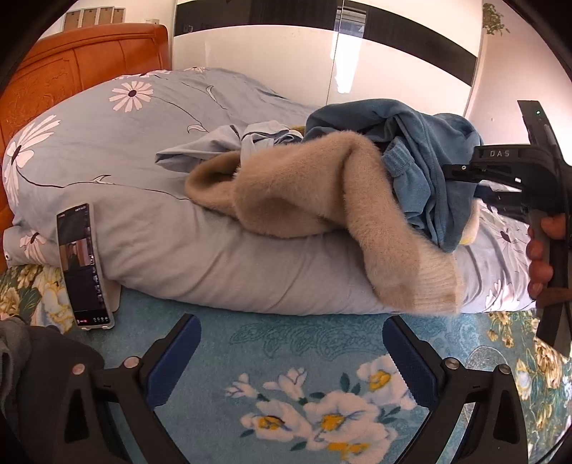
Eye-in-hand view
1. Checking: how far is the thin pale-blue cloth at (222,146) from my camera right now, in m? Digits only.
0.291
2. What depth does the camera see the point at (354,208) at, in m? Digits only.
0.186
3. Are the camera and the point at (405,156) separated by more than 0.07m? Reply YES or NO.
YES
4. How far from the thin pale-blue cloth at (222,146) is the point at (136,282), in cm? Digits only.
22.3
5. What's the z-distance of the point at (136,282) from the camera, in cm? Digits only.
20.7
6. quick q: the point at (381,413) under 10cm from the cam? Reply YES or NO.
NO
